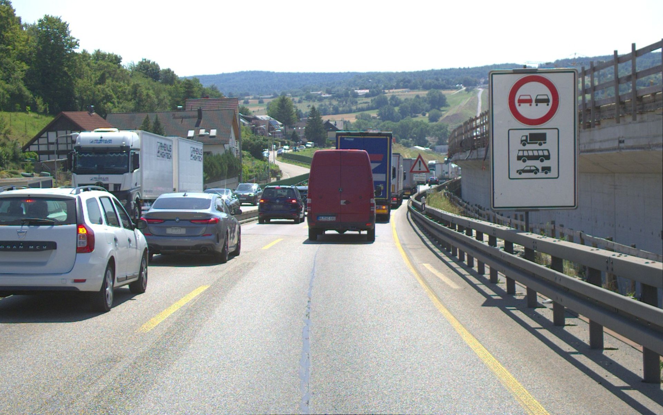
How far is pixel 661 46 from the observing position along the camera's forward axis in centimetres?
2480

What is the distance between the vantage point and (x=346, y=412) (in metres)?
8.29

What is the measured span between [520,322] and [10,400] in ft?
23.3

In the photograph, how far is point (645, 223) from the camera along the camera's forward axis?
31138mm

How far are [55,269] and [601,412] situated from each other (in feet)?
23.3

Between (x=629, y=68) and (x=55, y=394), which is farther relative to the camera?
(x=629, y=68)

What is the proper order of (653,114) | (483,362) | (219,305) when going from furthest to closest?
(653,114) > (219,305) > (483,362)

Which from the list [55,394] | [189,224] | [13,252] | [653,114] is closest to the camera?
[55,394]

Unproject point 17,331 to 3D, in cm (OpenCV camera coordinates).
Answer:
(-336, 137, 1277)

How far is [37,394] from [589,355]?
524cm

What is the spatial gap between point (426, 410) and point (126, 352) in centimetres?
385

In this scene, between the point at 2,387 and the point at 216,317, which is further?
the point at 216,317

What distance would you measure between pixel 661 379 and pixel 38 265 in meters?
7.19

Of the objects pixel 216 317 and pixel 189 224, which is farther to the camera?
pixel 189 224

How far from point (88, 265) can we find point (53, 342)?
5.60 feet

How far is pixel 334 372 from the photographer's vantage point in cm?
1008

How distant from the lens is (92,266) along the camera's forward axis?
13421 millimetres

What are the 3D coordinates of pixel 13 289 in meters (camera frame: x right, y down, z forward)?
(-3.53, 0.96, 13.24)

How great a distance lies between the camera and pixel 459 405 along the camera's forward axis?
8.61 metres

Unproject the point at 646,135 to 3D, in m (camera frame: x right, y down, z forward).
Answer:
(7.20, -1.54, 26.84)

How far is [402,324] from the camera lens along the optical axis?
13686mm

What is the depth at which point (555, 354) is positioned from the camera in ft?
37.0

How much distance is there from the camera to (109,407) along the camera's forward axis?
841 cm
